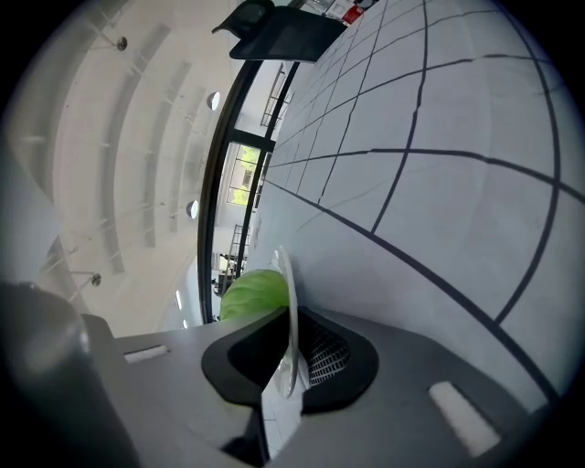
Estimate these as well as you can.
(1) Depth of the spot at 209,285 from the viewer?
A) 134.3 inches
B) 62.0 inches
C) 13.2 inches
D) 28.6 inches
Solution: D
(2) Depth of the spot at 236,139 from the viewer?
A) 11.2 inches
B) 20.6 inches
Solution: B
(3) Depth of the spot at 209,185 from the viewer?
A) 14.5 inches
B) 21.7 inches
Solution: B
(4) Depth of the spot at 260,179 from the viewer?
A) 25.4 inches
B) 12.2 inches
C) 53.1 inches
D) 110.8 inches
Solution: A
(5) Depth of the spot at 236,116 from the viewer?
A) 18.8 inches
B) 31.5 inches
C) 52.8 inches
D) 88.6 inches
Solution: A
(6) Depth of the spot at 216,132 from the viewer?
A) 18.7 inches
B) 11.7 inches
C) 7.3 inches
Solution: A
